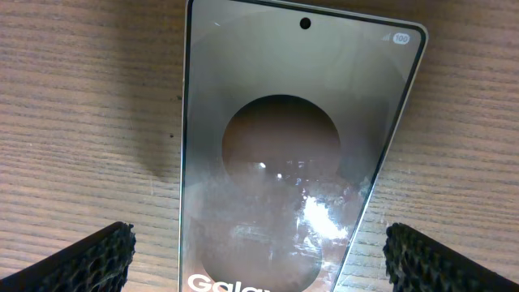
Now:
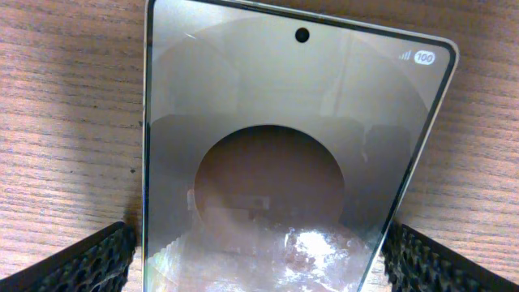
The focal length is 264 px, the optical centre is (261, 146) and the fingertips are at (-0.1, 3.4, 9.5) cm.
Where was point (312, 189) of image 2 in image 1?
[316, 149]
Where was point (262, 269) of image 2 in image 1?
[275, 214]
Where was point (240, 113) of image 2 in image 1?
[258, 86]
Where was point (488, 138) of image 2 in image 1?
[461, 105]
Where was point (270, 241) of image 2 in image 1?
[282, 190]
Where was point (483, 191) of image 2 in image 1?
[459, 150]
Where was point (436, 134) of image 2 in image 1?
[416, 102]
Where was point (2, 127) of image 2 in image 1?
[71, 102]
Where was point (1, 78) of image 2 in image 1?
[73, 63]
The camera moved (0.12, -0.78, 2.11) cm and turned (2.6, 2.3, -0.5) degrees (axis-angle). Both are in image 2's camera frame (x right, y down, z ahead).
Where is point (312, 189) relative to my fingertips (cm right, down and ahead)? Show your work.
In image 1: (316, 149)
Lens distortion: small
With the camera's turn undone = (316, 149) rotated by (-2.6, -2.3, 0.5) degrees = (305, 161)
Parallax in y = 161 - 189 = -28 px
Pixels from centre = 161 - 146 = 15 px
Depth = (focal length * move down - pixels from centre * move ahead) / parallax = (264 * (-0.78) - 15 * 2.11) / (-28) = (-205.92 - 31.65) / (-28) = -237.57 / (-28) = 8.5 cm
Right of the camera = (x - centre x) * depth / focal length = (312 - 261) * 8.5 / 264 = 1.6 cm
Down from the camera = (y - centre y) * depth / focal length = (189 - 146) * 8.5 / 264 = 1.4 cm
From the fingertips = (right, down, depth) - fingertips = (1.6, 1.4, 8.5) - (-0.1, 3.4, 9.5) = (1.7, -2.0, -1.0) cm
Would the fingertips close on that exact spot? no
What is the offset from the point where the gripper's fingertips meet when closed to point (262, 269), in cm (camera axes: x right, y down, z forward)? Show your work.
In image 1: (275, 214)
Lens distortion: small
With the camera's turn undone = (275, 214) rotated by (-2.6, -2.3, 0.5) degrees = (264, 227)
Parallax in y = 227 - 269 = -42 px
Pixels from centre = 227 - 146 = 81 px
Depth = (focal length * move down - pixels from centre * move ahead) / parallax = (264 * (-0.78) - 81 * 2.11) / (-42) = (-205.92 - 170.91) / (-42) = -376.83 / (-42) = 9.0 cm
Right of the camera = (x - centre x) * depth / focal length = (262 - 261) * 9.0 / 264 = 0.0 cm
Down from the camera = (y - centre y) * depth / focal length = (269 - 146) * 9.0 / 264 = 4.2 cm
From the fingertips = (right, down, depth) - fingertips = (0.0, 4.2, 9.0) - (-0.1, 3.4, 9.5) = (0.1, 0.8, -0.5) cm
Would the fingertips close on that exact spot? yes
